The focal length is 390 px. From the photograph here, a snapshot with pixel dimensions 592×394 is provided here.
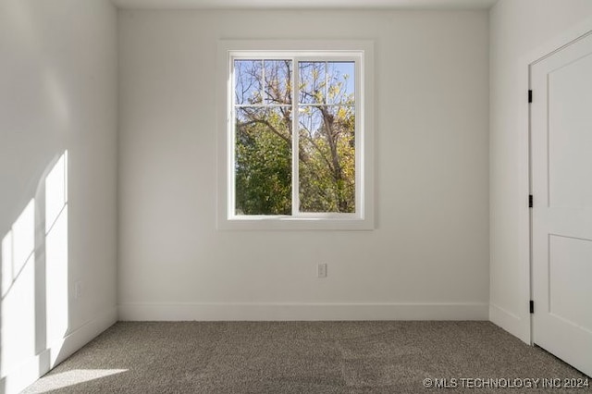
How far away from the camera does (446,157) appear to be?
3.38 meters

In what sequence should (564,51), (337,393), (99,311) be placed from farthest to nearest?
(99,311) > (564,51) > (337,393)

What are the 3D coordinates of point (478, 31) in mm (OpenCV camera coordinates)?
(1573, -1421, 3389)

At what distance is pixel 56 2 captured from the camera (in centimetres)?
252

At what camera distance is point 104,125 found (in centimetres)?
314

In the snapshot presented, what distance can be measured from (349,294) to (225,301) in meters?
1.06

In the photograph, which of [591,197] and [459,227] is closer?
[591,197]

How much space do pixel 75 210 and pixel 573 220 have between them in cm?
328

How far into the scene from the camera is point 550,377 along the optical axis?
231 cm

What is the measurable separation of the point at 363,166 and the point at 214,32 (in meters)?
1.72

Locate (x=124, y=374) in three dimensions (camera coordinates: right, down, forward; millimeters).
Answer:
(-1033, 1066, 2369)

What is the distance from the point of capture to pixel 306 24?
3.39 meters

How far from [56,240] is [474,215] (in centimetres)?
319

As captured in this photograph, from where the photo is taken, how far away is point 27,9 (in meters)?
2.24

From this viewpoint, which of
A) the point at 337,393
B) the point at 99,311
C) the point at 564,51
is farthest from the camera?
the point at 99,311

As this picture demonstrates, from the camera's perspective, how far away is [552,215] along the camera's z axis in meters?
2.64

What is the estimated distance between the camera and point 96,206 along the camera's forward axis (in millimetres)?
3023

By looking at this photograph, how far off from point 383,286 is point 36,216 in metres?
2.60

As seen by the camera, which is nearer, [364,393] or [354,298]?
[364,393]

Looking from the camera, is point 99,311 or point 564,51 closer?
point 564,51

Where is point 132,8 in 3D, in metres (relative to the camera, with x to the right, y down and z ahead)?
(-1.40, -1.61, 3.37)

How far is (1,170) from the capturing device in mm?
2021

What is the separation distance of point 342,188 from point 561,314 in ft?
6.00
